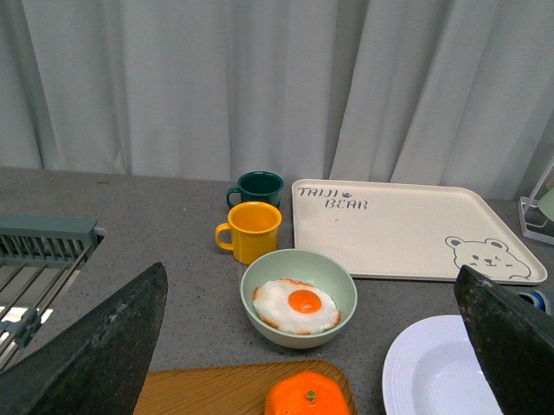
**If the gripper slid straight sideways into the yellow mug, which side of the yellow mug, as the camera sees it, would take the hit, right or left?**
Right

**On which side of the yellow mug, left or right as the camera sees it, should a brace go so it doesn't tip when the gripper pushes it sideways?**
Left

